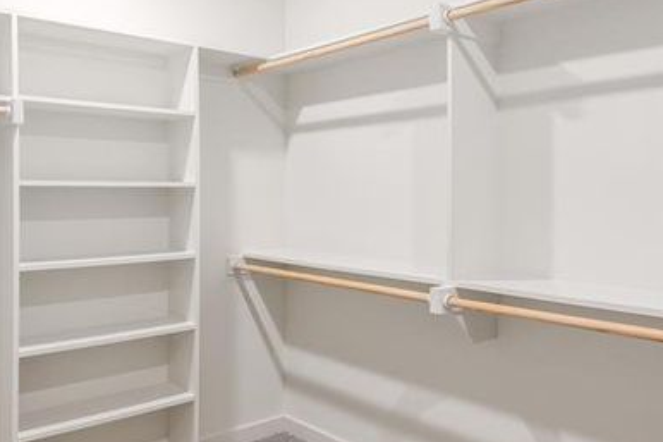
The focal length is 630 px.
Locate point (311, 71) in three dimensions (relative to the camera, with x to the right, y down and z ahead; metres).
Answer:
(-0.09, -0.74, 3.07)

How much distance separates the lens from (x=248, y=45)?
315cm

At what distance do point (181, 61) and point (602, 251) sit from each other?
1846 millimetres

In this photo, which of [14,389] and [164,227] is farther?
[164,227]

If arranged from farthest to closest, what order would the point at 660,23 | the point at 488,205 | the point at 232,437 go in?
the point at 232,437 → the point at 488,205 → the point at 660,23

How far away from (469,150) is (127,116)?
1432mm

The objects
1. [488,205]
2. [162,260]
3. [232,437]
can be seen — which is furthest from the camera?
[232,437]

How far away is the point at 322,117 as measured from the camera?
303cm

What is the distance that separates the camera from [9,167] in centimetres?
226

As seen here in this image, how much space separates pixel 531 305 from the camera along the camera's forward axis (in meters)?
2.09

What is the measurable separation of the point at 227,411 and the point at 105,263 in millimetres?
1098

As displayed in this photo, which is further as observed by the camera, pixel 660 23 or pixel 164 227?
pixel 164 227

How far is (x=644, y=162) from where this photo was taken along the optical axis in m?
1.87

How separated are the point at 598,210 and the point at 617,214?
0.06 m

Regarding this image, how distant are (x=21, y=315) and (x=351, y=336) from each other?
137cm

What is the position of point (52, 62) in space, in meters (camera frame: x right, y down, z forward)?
(-1.11, -0.64, 2.56)

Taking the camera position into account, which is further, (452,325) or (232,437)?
(232,437)

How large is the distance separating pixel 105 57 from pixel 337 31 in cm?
105

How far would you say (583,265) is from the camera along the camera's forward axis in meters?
2.03

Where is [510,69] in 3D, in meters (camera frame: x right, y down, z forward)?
(0.64, -0.54, 2.19)

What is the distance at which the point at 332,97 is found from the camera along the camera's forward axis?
297cm

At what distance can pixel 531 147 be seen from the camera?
215 cm

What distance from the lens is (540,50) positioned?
2110 mm
